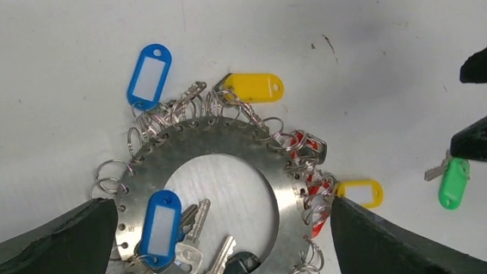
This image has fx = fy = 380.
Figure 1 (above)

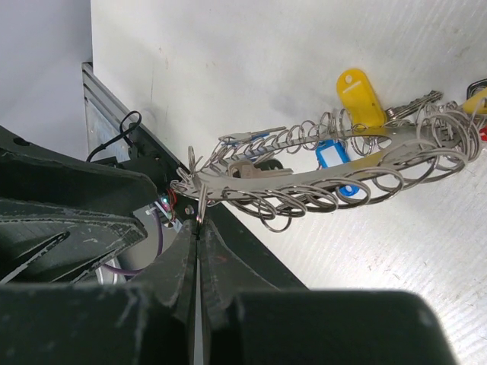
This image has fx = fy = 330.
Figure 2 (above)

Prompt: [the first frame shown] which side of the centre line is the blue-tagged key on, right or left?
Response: left

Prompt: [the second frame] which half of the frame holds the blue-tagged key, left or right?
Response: right

